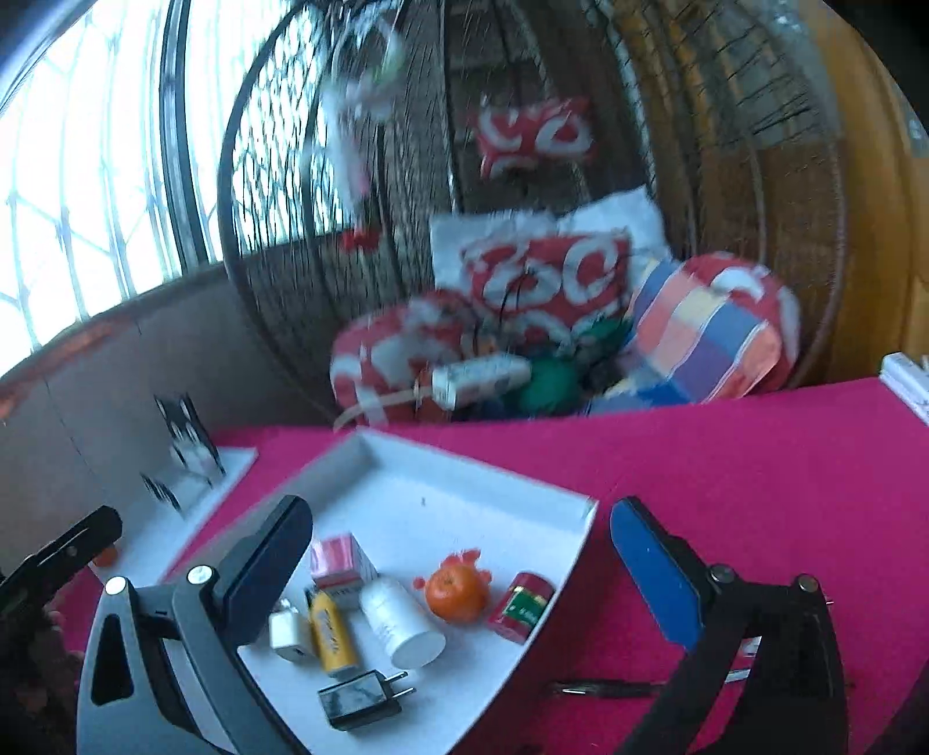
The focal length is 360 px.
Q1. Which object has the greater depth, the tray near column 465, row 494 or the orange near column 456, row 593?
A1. the tray

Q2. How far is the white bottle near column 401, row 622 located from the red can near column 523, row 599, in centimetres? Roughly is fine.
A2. 7 cm

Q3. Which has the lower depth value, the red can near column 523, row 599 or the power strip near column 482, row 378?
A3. the red can

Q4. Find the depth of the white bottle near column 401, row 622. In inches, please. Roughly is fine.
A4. 7 in

